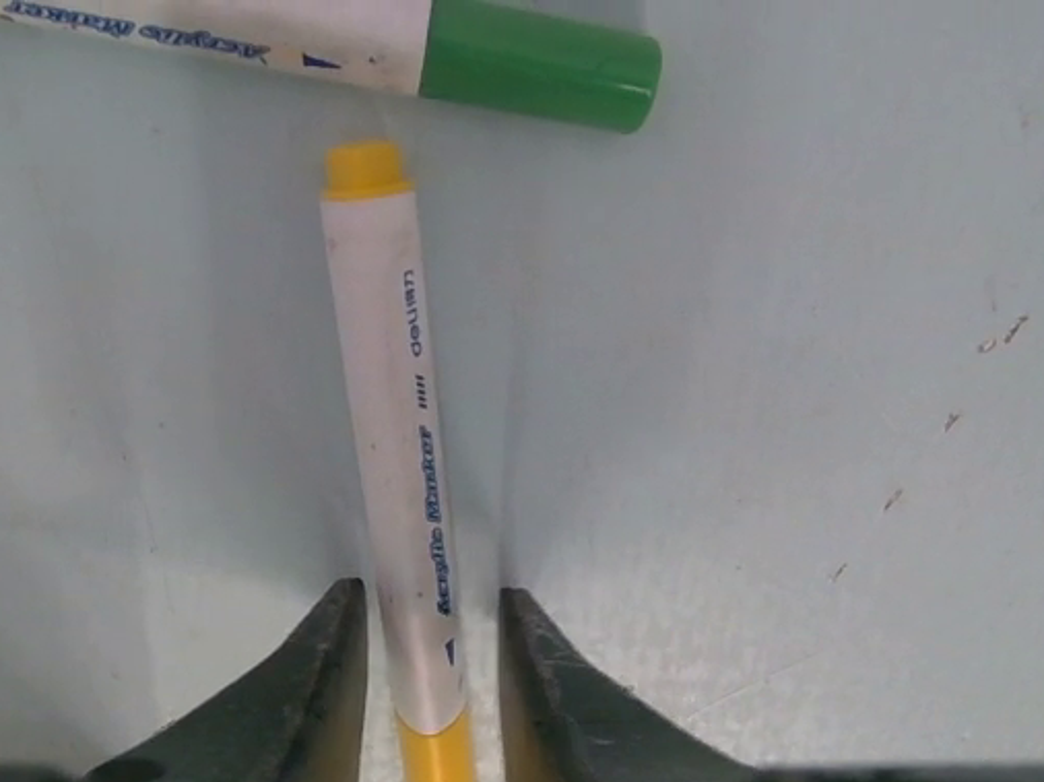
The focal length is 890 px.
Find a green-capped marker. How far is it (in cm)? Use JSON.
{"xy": [537, 60], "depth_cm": 11.2}
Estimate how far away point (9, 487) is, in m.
0.14
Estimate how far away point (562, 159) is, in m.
0.12
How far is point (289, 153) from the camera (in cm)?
12.3
